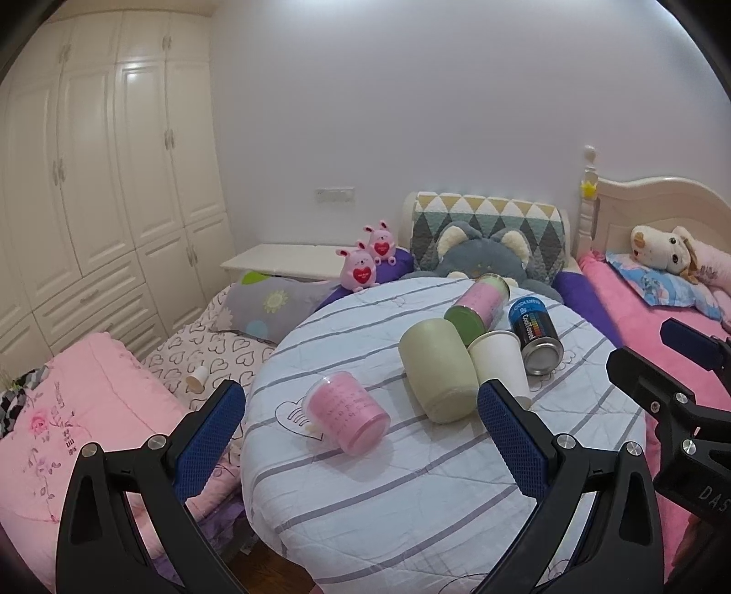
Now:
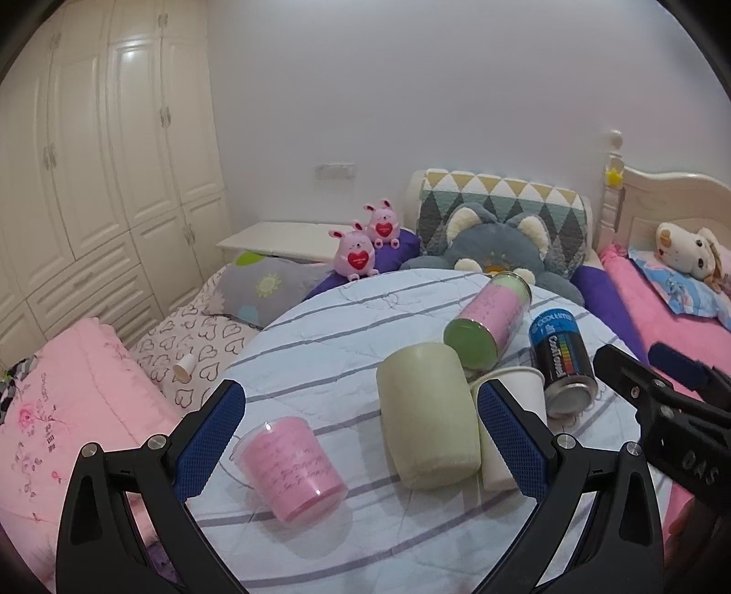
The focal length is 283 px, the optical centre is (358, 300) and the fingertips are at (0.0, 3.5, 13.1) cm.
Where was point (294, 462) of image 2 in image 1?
[354, 398]
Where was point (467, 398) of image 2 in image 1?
[465, 353]
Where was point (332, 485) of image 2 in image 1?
[380, 412]
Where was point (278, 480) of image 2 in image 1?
[344, 411]
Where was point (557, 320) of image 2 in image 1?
[529, 304]
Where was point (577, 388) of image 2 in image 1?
[546, 346]
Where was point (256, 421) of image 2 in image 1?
[313, 382]
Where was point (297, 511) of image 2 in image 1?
[357, 434]
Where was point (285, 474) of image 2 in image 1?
[348, 407]
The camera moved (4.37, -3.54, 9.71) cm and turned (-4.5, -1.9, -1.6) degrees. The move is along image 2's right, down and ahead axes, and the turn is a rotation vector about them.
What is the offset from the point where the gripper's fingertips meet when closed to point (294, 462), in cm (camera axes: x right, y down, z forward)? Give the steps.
Match in image 1: (354, 398)
Lens distortion: too large to triangulate
Estimated depth: about 16.1 cm
Right of the camera: about -4.2 cm
Down from the camera: about 10.8 cm
Offset = (right, down, depth) - fingertips = (-4.2, 10.8, 16.1) - (0.0, 3.5, 13.1) = (-4.2, 7.3, 3.0) cm
If I closed now, would that point be between the fingertips? no
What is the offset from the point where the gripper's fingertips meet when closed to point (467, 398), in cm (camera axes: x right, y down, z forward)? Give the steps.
Match in image 1: (465, 353)
Lens distortion: too large to triangulate
Estimated depth: about 19.7 cm
Right of the camera: about 8.4 cm
Down from the camera: about 7.6 cm
Offset = (right, down, depth) - fingertips = (8.4, 7.6, 19.7) - (0.0, 3.5, 13.1) = (8.4, 4.1, 6.6) cm
If I closed now, would that point be between the fingertips? no
